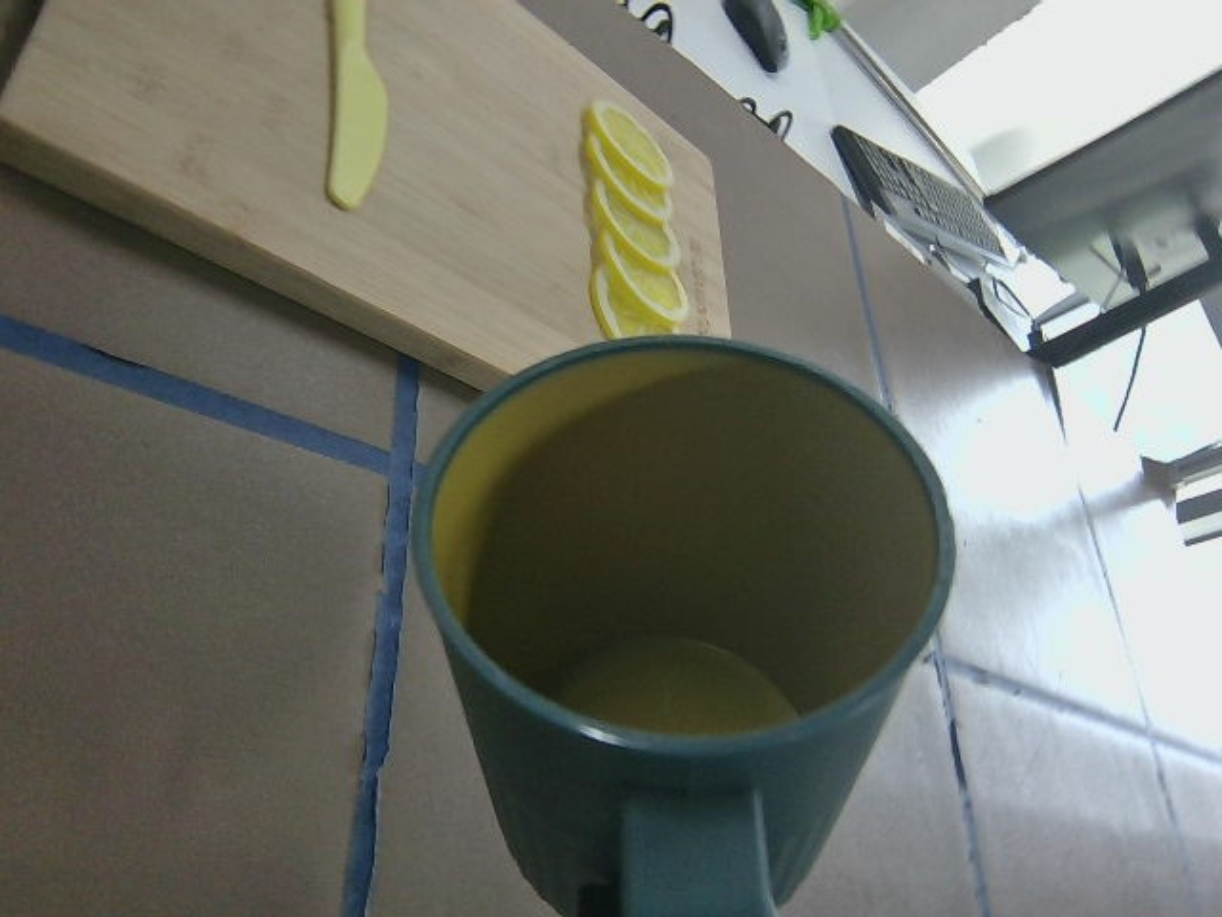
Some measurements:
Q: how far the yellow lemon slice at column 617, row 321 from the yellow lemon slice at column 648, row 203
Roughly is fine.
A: The actual distance between the yellow lemon slice at column 617, row 321 and the yellow lemon slice at column 648, row 203 is close to 91 mm.
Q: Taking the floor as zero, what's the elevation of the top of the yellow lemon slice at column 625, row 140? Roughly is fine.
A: The top of the yellow lemon slice at column 625, row 140 is 24 mm above the floor.
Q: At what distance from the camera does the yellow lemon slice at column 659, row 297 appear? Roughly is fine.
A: Seen from the camera, the yellow lemon slice at column 659, row 297 lies at a depth of 439 mm.
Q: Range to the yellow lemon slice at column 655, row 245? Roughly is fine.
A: As far as I can tell, the yellow lemon slice at column 655, row 245 is 458 mm from the camera.
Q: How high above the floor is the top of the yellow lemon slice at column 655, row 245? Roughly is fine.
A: Measured up from the floor, the highest point of the yellow lemon slice at column 655, row 245 is at 25 mm.
